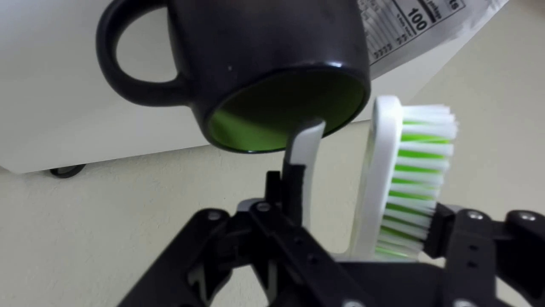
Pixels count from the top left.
the white brush at x=394, y=183 depth from viewpoint: 0.129 m
deeper of the black rounded mug at x=268, y=39 and pixel x=233, y=176: Pixel x=233, y=176
front-most of pixel x=494, y=240, pixel x=371, y=255: Pixel x=494, y=240
